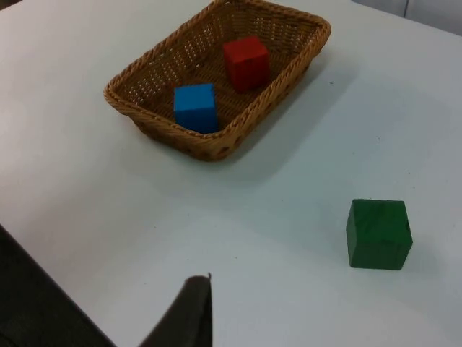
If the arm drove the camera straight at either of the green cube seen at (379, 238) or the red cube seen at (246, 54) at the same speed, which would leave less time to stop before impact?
the green cube

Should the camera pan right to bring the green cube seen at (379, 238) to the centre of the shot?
yes

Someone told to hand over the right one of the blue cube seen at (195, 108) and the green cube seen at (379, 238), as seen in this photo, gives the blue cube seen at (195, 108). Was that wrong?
yes

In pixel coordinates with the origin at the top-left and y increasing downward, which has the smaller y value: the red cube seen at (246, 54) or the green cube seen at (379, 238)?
the red cube

